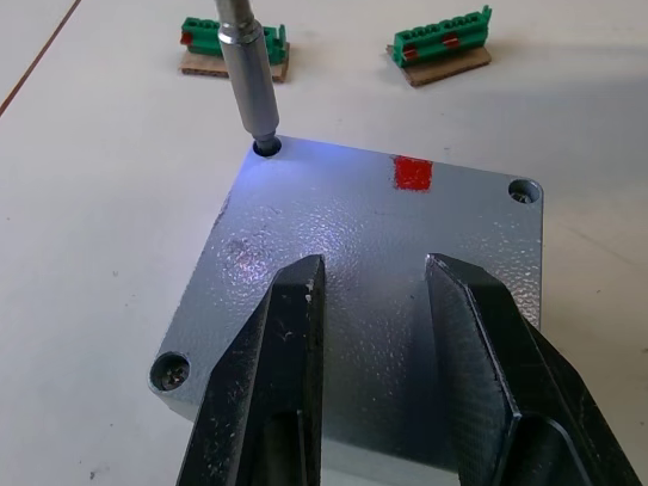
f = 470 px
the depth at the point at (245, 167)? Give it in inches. Around 4.8 in.
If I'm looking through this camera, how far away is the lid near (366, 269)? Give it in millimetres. Around 106 mm.
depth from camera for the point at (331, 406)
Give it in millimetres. Around 91 mm.
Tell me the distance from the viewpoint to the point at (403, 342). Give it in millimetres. Around 97 mm.
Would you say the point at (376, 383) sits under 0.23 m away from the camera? Yep.
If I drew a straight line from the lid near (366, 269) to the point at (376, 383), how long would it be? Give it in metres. Around 0.026 m.
